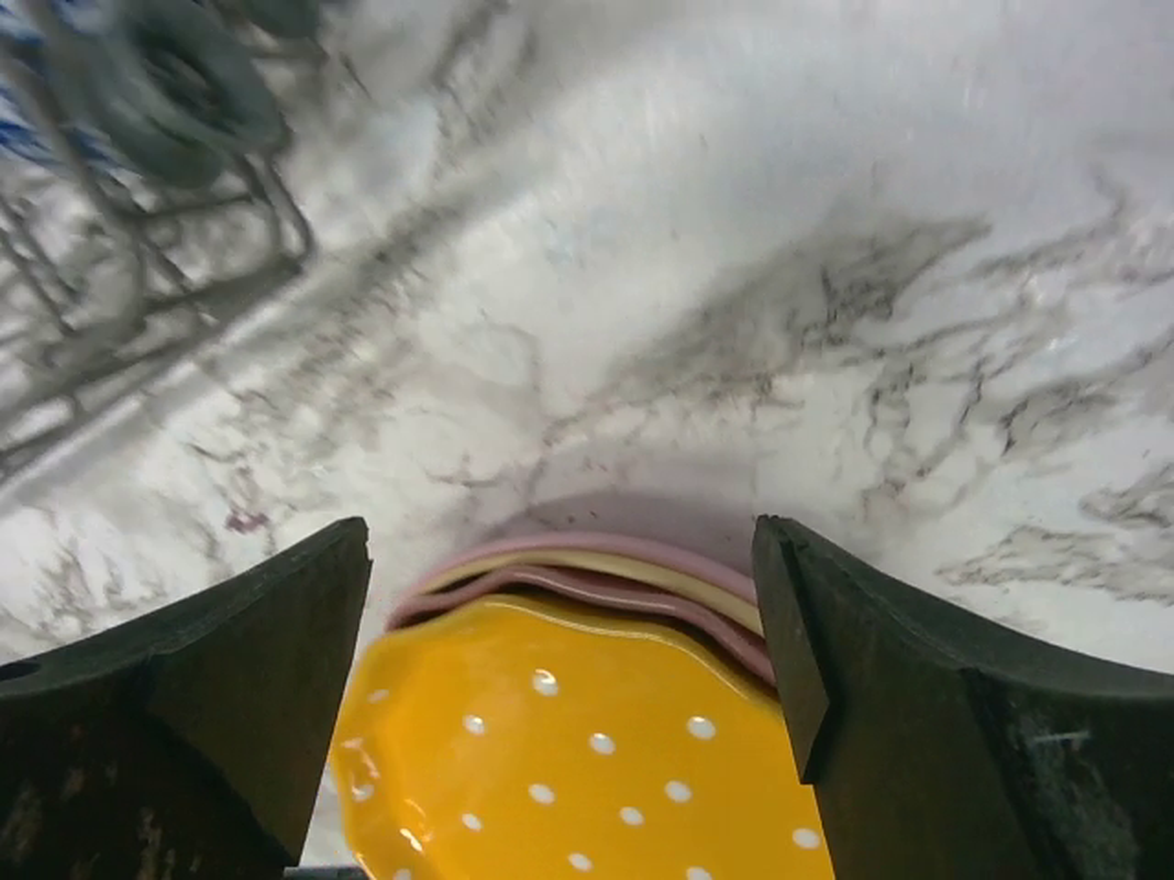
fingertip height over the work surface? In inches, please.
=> 3.1
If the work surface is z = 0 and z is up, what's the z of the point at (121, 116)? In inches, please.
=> 3.9
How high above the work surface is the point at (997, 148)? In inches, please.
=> 0.0
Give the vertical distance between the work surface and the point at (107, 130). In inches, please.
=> 3.9
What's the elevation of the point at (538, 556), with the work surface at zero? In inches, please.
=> 1.4
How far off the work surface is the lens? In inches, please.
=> 7.6
